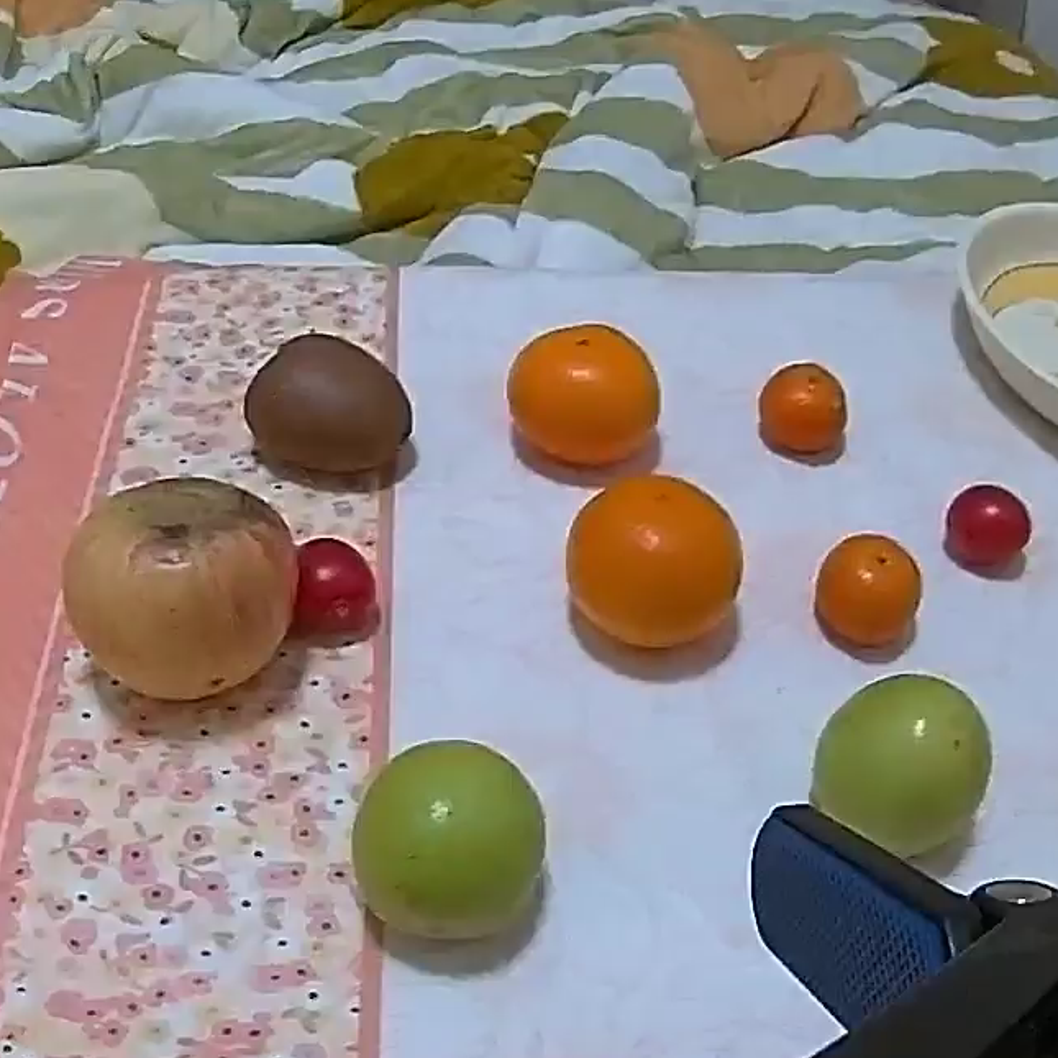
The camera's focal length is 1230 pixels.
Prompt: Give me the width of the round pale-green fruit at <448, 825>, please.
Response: 0.050 meters

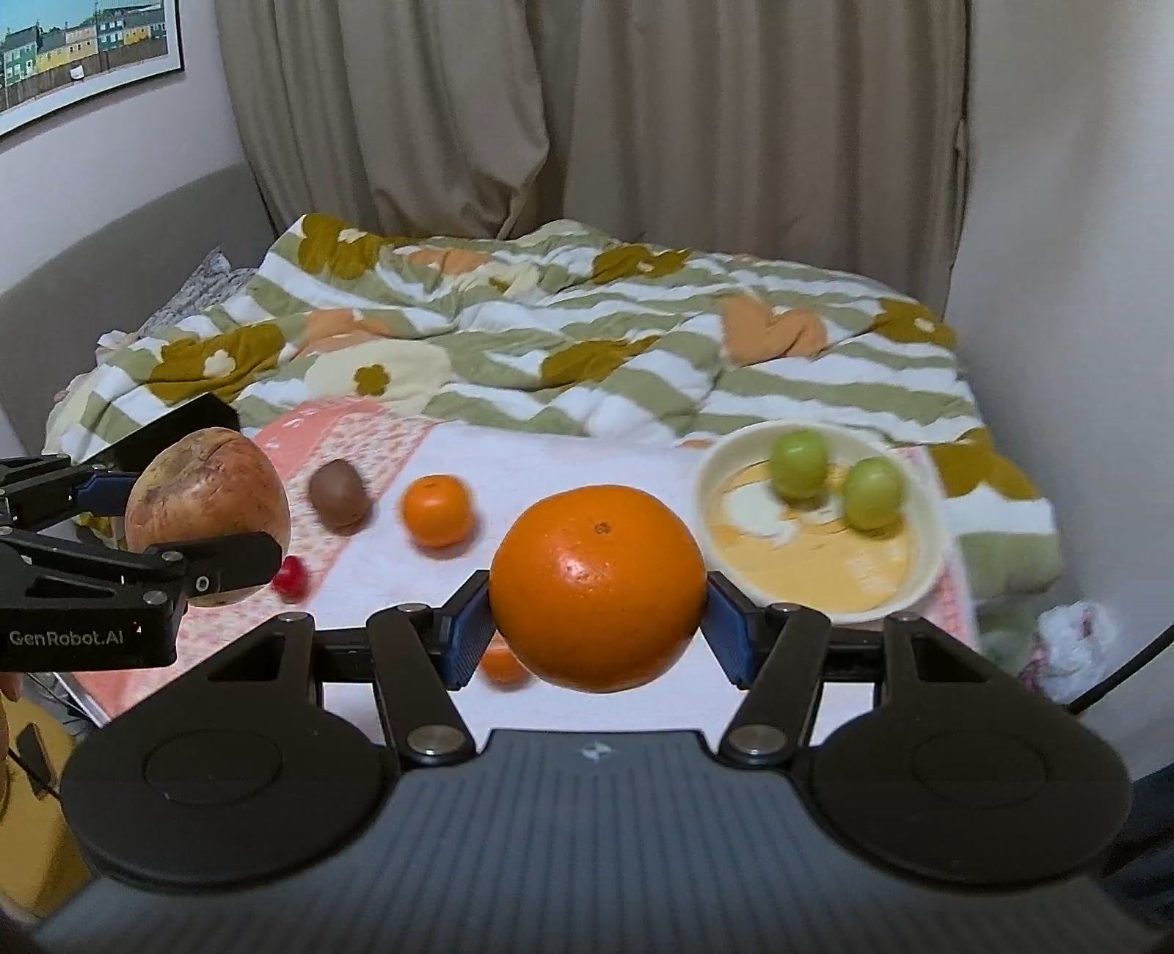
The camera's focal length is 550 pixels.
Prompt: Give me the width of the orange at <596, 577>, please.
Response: 0.050 meters

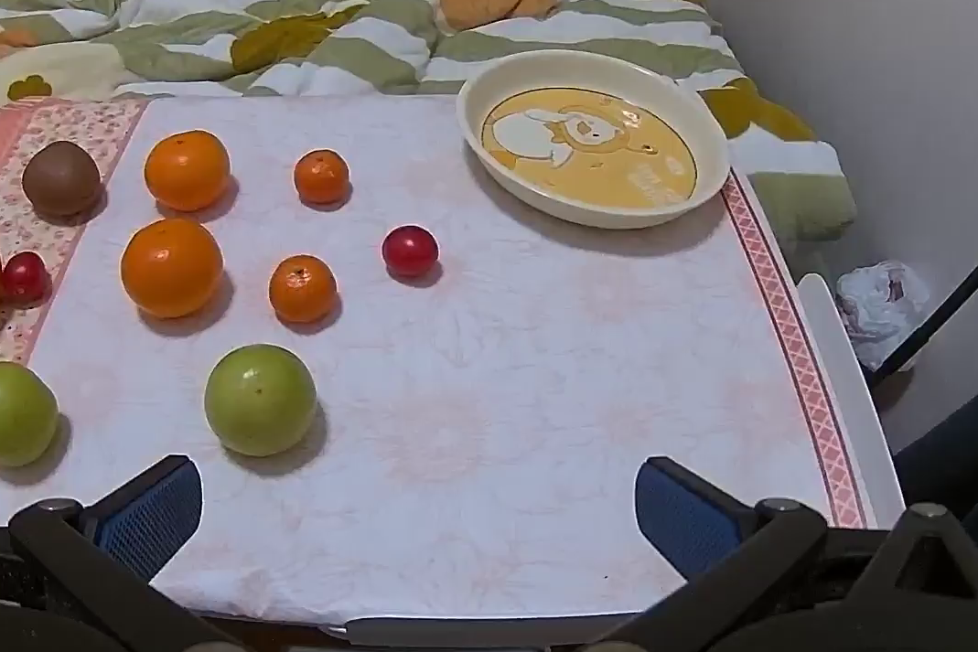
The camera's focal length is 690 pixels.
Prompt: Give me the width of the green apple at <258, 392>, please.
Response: 0.052 meters

